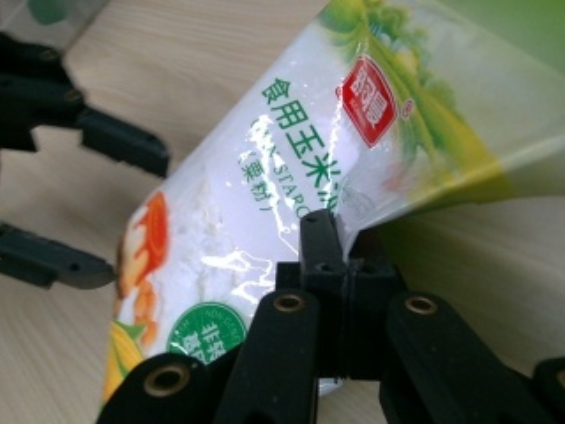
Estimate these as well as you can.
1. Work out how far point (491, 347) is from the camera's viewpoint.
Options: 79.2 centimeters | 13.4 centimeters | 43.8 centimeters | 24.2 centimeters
13.4 centimeters
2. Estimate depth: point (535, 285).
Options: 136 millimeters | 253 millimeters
136 millimeters
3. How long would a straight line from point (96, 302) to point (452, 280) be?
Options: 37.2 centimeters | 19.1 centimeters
19.1 centimeters
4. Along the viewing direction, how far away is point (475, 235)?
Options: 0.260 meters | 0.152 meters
0.152 meters
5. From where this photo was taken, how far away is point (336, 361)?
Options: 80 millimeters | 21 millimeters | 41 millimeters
80 millimeters
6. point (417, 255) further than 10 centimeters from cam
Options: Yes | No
Yes
